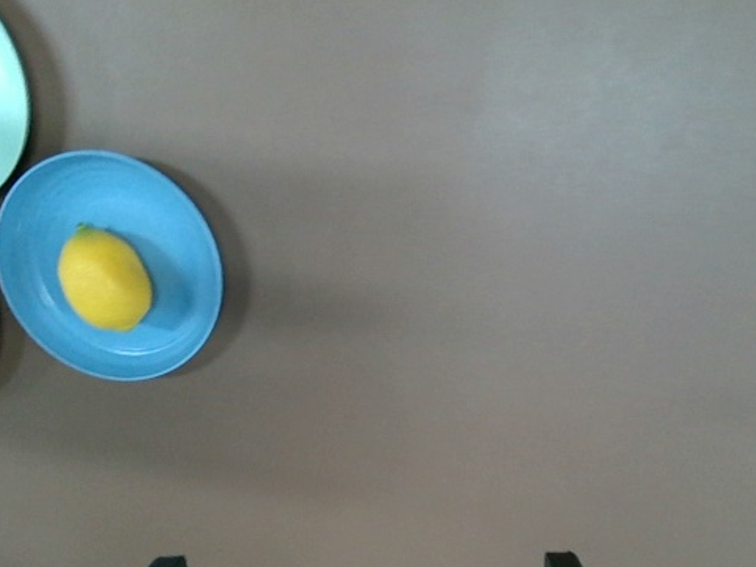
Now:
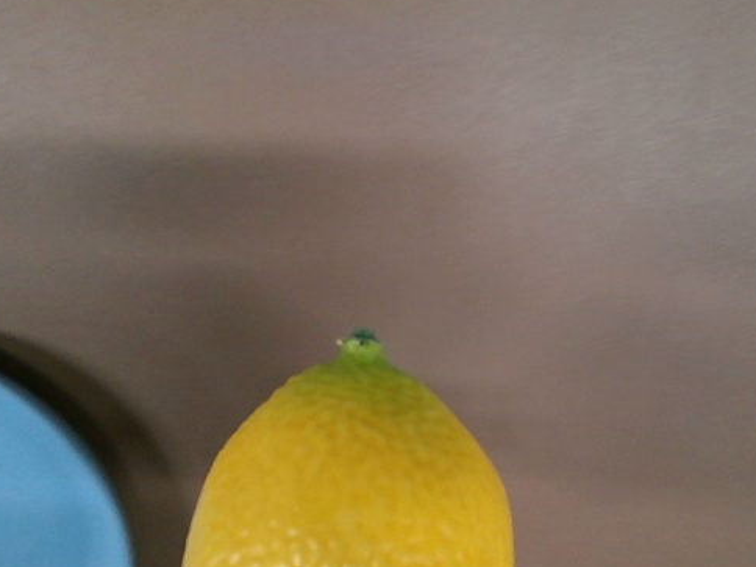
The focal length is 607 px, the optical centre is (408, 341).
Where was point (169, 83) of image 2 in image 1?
[273, 47]
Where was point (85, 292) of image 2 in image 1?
[218, 149]
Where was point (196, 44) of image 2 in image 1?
[287, 30]
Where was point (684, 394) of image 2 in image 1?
[516, 230]
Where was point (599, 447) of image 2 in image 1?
[471, 256]
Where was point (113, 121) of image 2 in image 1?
[244, 63]
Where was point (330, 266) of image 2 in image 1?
[341, 145]
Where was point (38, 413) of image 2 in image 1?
[191, 204]
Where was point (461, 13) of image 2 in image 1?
[413, 26]
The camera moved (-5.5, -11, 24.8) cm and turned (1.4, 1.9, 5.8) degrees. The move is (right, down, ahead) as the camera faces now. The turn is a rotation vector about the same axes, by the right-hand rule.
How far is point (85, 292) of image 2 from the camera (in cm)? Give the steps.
Match in image 1: (218, 149)
Lens distortion: small
Corrected for the turn = (218, 149) rotated by (-1.4, -1.9, -5.8) degrees = (179, 184)
Shift in y = 184 - 292 = -108 px
Pixels from centre = 184 - 341 = -157 px
Depth = (focal length * move down - pixels from centre * move ahead) / shift = (607 * (-11) - (-157) * 24.8) / (-108) = (-6677 - (-3893.6)) / (-108) = -2783.4 / (-108) = 25.8 cm
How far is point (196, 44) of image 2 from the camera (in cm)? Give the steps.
Match in image 1: (287, 30)
Lens distortion: small
Corrected for the turn = (287, 30) rotated by (-1.4, -1.9, -5.8) degrees = (237, 61)
Shift in x = 237 - 196 = 41 px
Pixels from centre = 237 - 408 = -171 px
Depth = (focal length * move right - pixels from centre * move ahead) / shift = (607 * (-5.5) - (-171) * 24.8) / 41 = (-3338.5 - (-4240.8)) / 41 = 902.3 / 41 = 22.0 cm
